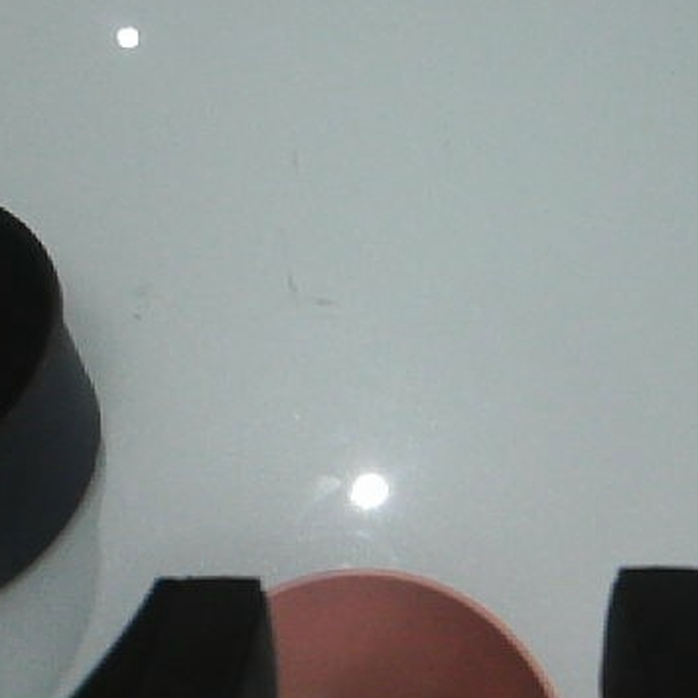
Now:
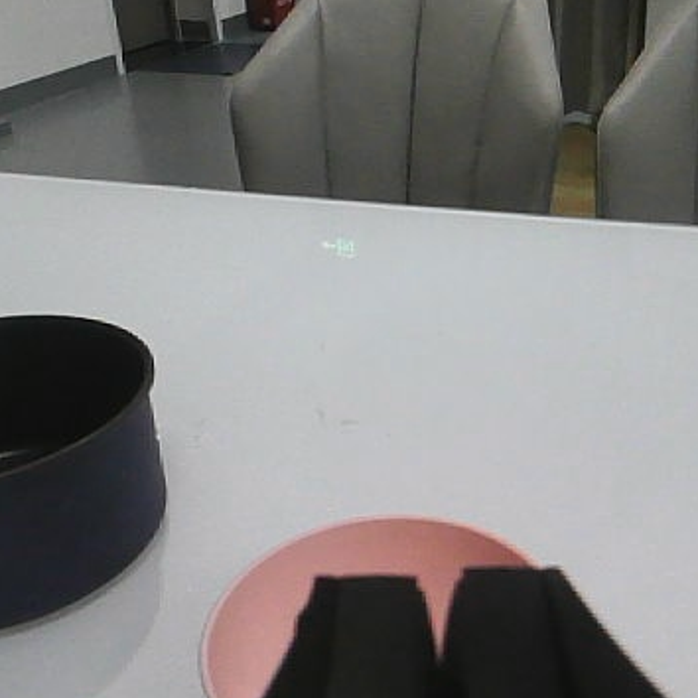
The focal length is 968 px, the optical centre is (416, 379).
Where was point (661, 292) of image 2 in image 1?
out of view
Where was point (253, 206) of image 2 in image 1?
out of view
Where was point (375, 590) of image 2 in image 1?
on the gripper
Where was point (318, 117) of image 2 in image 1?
out of view
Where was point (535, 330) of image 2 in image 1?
[559, 155]
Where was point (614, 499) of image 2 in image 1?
[636, 456]
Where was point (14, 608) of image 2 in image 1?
out of view
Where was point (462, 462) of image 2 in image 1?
[457, 382]
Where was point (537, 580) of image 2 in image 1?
on the gripper
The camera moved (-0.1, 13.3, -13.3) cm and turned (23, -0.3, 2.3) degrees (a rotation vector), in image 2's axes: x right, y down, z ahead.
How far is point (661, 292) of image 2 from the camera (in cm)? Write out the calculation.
Same point in image 1: out of view, so can't triangulate
Depth by eye ≈ 75.1 cm
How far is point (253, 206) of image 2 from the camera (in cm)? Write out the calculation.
Same point in image 1: out of view, so can't triangulate
Depth by eye ≈ 96.7 cm
